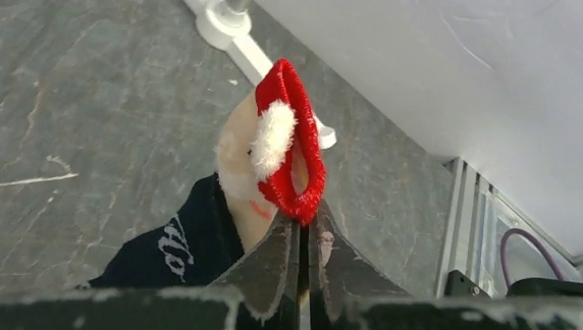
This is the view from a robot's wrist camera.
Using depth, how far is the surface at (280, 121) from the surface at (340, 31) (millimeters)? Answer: ~516 millimeters.
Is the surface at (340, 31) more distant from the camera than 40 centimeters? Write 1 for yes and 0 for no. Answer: 1
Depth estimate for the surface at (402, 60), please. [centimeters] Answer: ~60.8 centimeters.
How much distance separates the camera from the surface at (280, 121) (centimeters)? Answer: ~13.1 centimeters.
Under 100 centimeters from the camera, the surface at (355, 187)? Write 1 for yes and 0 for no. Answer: 1
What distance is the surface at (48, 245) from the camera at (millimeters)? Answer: ~318 millimeters.
